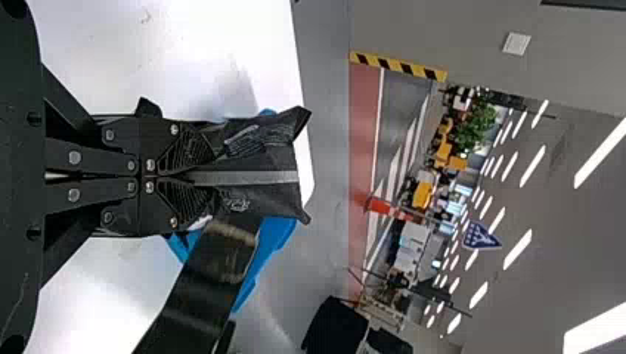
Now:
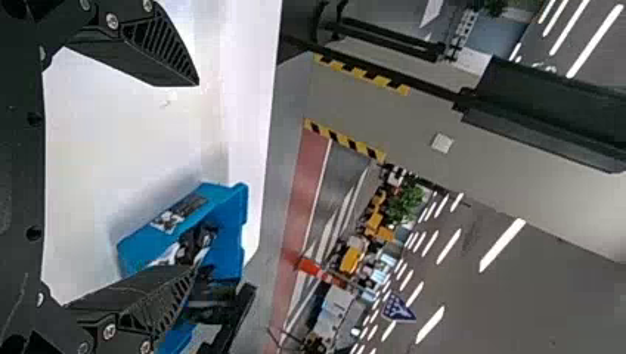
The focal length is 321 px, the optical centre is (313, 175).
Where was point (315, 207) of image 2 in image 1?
[377, 146]
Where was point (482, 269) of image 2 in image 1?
[577, 184]
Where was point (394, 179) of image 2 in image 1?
[461, 103]
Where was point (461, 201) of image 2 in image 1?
[543, 114]
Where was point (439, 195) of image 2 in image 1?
[515, 112]
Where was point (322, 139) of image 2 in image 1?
[372, 71]
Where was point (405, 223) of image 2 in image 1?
[478, 149]
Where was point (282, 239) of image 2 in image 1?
[347, 181]
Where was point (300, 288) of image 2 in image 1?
[374, 228]
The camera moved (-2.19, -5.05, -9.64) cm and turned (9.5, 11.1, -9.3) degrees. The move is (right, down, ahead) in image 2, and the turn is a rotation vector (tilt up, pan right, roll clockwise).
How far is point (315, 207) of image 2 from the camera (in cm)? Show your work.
In image 1: (377, 146)
Lens distortion: small
Corrected for the turn = (377, 146) rotated by (-9.5, -11.1, 9.3) degrees = (314, 205)
Shift in y = 205 - 207 = -2 px, too small to triangulate
Depth by eye: about 457.2 cm
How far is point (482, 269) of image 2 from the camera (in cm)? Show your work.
In image 1: (577, 184)
Lens distortion: small
Corrected for the turn = (577, 184) rotated by (-9.5, -11.1, 9.3) degrees = (483, 268)
Shift in x = 483 - 482 = 1 px, too small to triangulate
Depth by eye: about 486.1 cm
